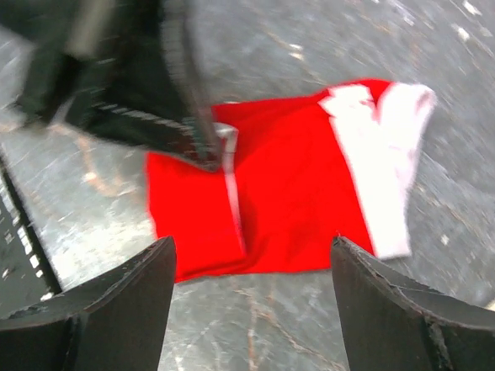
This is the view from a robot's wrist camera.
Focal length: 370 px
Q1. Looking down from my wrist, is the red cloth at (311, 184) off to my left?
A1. No.

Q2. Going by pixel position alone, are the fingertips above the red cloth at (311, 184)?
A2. No.

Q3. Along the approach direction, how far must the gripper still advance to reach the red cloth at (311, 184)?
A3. Approximately 6.0 cm.

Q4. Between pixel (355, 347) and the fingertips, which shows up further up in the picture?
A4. The fingertips.

